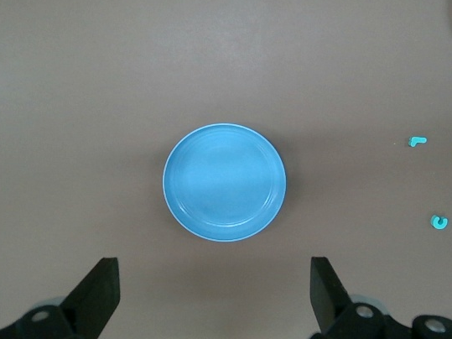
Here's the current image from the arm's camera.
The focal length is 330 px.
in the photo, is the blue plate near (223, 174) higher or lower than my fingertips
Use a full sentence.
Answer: In the photo, the blue plate near (223, 174) appears higher than the fingertips.
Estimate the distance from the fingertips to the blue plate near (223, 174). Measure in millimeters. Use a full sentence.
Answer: The blue plate near (223, 174) sits 374mm from the gripper's fingertips.
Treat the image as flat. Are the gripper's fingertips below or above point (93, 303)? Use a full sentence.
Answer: In the image, the gripper's fingertips are above point (93, 303).
